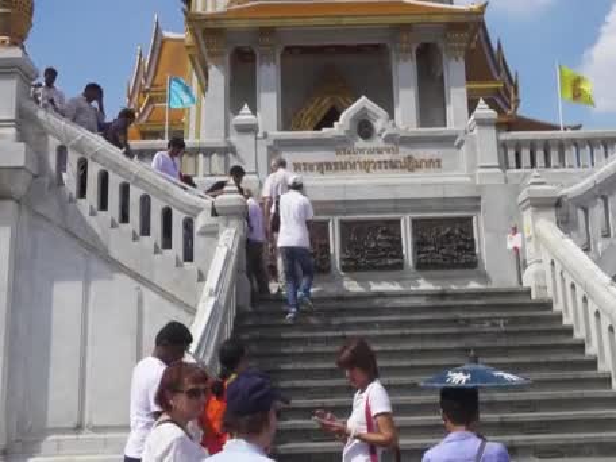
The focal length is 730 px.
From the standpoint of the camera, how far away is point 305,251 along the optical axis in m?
9.86

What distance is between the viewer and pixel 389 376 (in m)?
8.34

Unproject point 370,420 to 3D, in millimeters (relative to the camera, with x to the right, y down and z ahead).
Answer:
(362, 1094, 4204)

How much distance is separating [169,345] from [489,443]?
2.14 metres

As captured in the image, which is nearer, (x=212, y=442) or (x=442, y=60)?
(x=212, y=442)

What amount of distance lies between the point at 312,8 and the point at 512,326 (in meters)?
14.7

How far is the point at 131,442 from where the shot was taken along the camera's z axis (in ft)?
15.3

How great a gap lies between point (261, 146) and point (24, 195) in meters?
5.02

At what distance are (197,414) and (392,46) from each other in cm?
1982

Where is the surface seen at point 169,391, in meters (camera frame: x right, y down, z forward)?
(-0.65, 0.75, 3.42)

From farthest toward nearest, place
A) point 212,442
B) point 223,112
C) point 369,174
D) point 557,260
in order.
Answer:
point 223,112
point 369,174
point 557,260
point 212,442

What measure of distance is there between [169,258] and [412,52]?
1413cm

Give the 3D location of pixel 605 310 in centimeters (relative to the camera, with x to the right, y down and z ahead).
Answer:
(337, 89, 824)

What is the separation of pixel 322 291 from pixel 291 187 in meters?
2.30

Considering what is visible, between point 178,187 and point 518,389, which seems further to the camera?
point 178,187

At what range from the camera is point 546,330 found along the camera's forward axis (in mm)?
9228

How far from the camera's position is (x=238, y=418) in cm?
274

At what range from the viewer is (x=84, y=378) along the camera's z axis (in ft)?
32.5

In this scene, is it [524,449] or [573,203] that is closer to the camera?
[524,449]

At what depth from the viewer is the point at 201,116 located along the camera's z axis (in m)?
24.7

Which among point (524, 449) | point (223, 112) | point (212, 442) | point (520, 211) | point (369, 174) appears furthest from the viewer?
point (223, 112)

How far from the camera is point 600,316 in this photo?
8483 millimetres

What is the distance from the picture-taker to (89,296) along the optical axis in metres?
10.1
